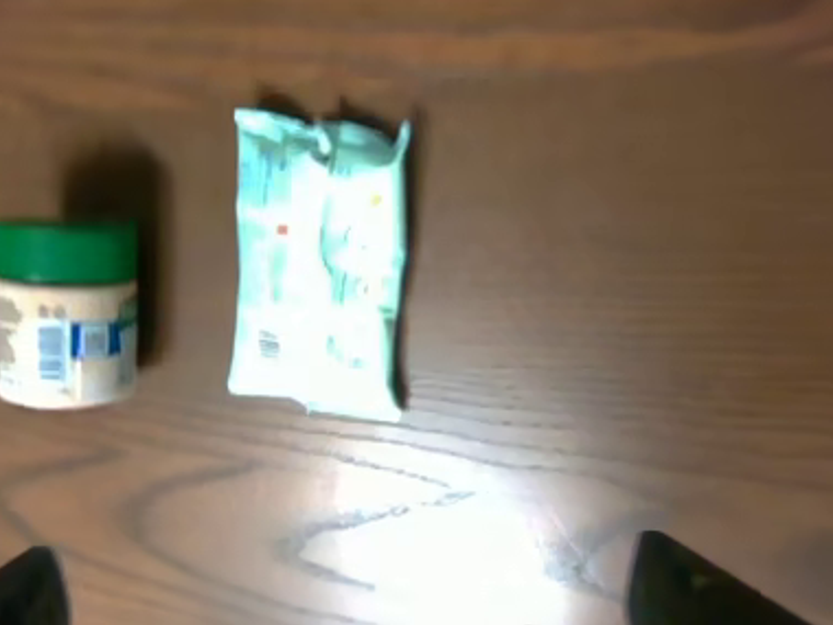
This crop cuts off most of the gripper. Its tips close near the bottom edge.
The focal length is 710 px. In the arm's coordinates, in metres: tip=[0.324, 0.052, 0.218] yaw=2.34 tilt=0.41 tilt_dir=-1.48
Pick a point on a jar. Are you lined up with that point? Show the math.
Jar: pixel (66, 314)
Spot straight below the gripper: (504, 334)
Error right in the picture ≈ -0.182 m
Error up in the picture ≈ 0.008 m
Picture right, in the arm's axes = (cos(yaw), sin(yaw)) = (cos(2.34), sin(2.34)) = (-0.696, 0.718)
Picture up, in the arm's axes = (-sin(yaw), cos(yaw)) = (-0.718, -0.696)
Move = error right × picture right + error up × picture up = -0.182 × (-0.696, 0.718) + 0.008 × (-0.718, -0.696) = (0.121, -0.136) m
Target = tip + move = (0.324, 0.052) + (0.121, -0.136) = (0.445, -0.084) m
Length of the move = √(0.121² + (-0.136)²) = 0.182 m
Lined up (within 0.02 m)? 0.182 ≥ 0.02, so no
